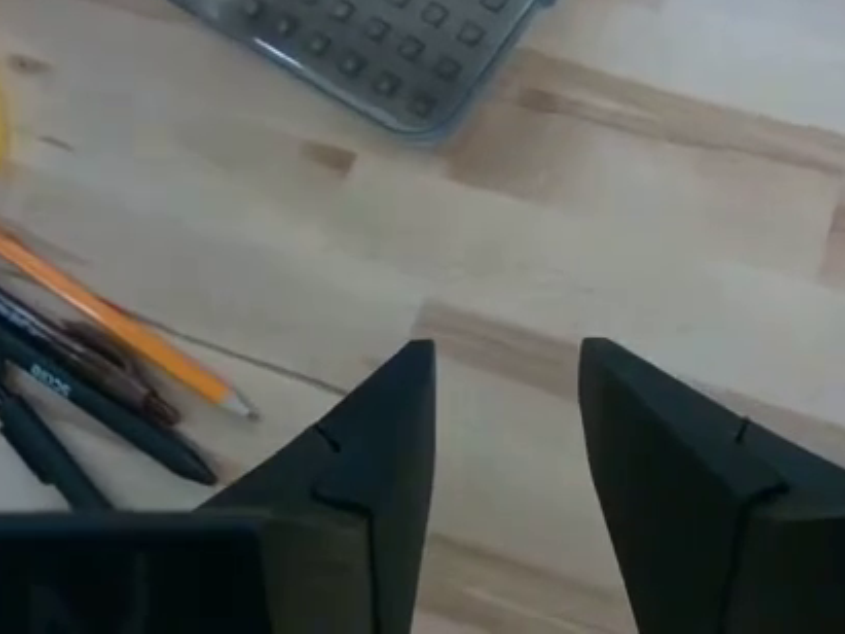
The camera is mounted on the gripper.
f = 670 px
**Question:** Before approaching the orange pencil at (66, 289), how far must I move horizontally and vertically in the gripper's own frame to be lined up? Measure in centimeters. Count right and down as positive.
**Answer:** [-16.9, 4.7]

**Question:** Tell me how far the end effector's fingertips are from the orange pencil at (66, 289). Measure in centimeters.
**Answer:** 23.0

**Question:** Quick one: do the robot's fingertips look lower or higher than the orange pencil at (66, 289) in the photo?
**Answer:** lower

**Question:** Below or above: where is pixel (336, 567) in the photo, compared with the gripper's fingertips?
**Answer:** below

